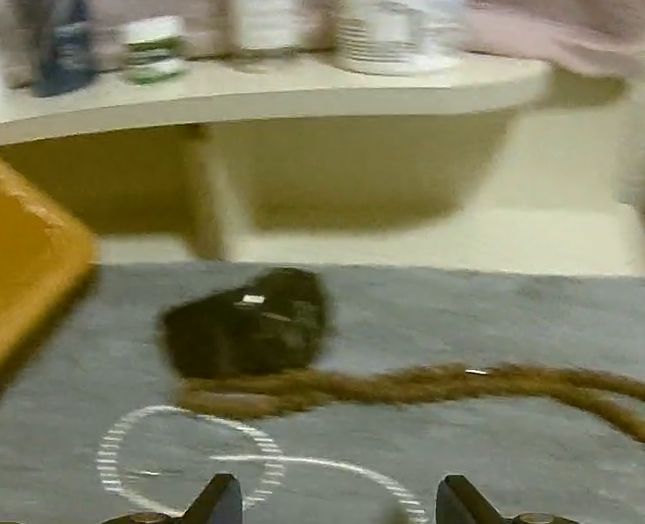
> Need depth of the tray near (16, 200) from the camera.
Approximately 12.1 inches.
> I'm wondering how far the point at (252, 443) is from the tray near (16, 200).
Approximately 7.1 inches.
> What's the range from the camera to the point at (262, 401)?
Approximately 9.5 inches.
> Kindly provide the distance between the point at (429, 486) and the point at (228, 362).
Approximately 3.7 inches.
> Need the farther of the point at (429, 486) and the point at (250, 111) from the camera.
The point at (250, 111).
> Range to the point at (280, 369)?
Approximately 10.0 inches.
